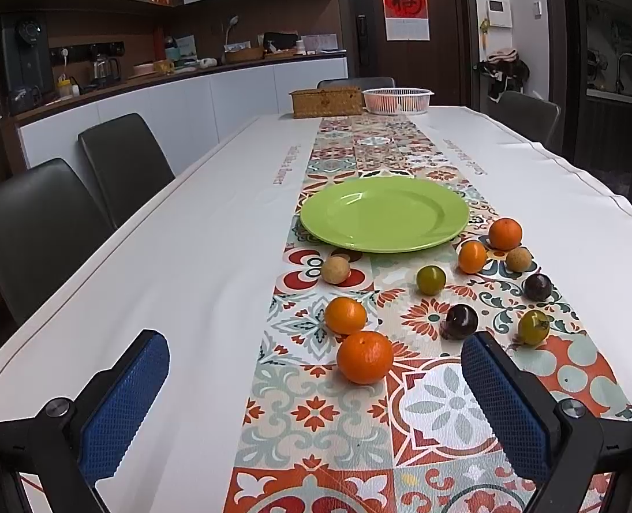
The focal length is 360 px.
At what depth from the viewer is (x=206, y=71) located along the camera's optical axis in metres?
1.95

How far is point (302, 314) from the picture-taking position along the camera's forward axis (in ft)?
1.06

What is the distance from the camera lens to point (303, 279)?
1.210 feet

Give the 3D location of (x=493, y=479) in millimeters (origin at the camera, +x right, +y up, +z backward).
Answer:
(107, -137, -164)

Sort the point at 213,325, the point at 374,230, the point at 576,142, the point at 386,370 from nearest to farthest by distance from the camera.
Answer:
1. the point at 386,370
2. the point at 213,325
3. the point at 374,230
4. the point at 576,142

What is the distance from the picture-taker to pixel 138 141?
116.7 centimetres

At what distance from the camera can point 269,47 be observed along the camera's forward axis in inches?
81.27

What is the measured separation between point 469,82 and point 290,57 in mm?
1338

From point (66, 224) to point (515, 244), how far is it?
3.177 ft

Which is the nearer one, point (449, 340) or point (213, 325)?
point (449, 340)

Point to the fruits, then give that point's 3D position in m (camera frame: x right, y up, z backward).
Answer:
[364,356], at (0.033, -0.068, -0.233)

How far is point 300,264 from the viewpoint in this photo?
1.300 feet

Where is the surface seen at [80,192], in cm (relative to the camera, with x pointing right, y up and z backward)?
(-65.0, 16.6, -81.2)

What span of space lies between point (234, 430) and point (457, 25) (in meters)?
2.87

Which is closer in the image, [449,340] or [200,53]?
[449,340]

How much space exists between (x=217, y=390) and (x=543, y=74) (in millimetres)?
2392

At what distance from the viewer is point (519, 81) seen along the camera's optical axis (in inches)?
73.62

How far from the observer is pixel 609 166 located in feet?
5.86
